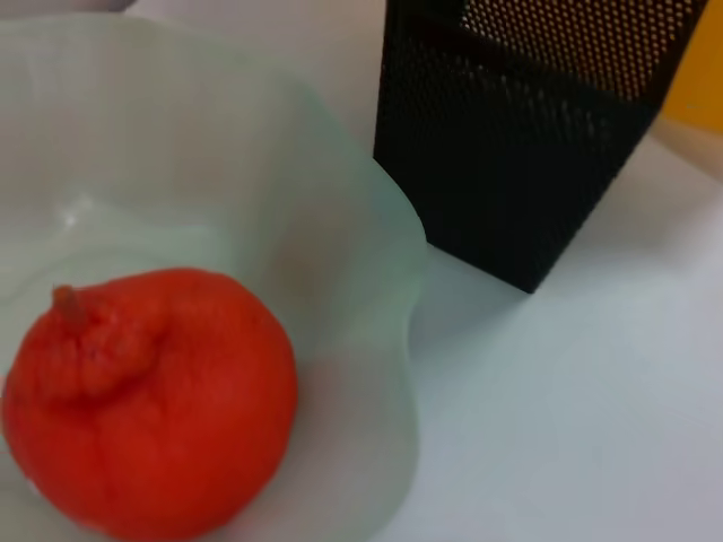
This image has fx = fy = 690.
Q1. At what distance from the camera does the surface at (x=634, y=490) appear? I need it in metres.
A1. 0.231m.

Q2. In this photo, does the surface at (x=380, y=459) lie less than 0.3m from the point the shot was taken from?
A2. Yes.

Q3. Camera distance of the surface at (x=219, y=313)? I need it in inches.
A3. 7.5in.

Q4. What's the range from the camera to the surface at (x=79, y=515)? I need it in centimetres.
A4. 18.6cm.

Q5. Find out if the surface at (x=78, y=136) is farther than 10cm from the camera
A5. Yes.

